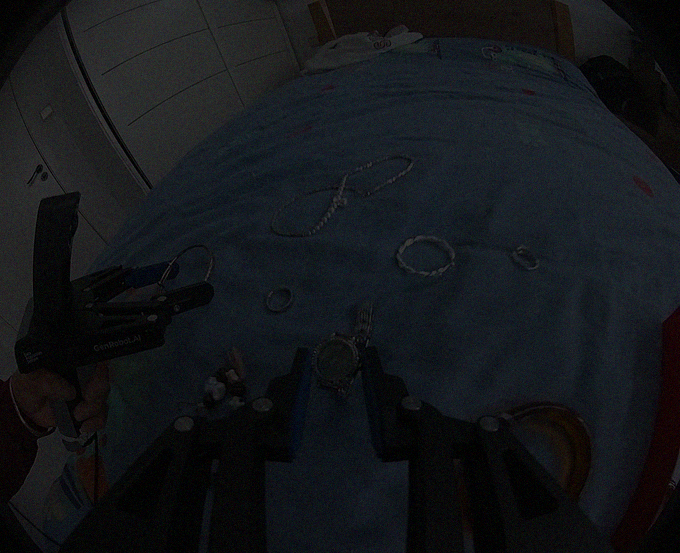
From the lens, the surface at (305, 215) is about twenty-two centimetres away.
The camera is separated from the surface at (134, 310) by thirteen centimetres.
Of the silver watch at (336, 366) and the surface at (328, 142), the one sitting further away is the surface at (328, 142).
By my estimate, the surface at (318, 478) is eleven centimetres from the camera.
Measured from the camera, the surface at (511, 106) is thirty centimetres away.
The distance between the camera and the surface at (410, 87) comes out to forty-two centimetres.
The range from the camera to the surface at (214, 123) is one hundred one centimetres.
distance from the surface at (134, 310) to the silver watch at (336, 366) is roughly fourteen centimetres
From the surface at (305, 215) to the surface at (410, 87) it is forty-six centimetres.
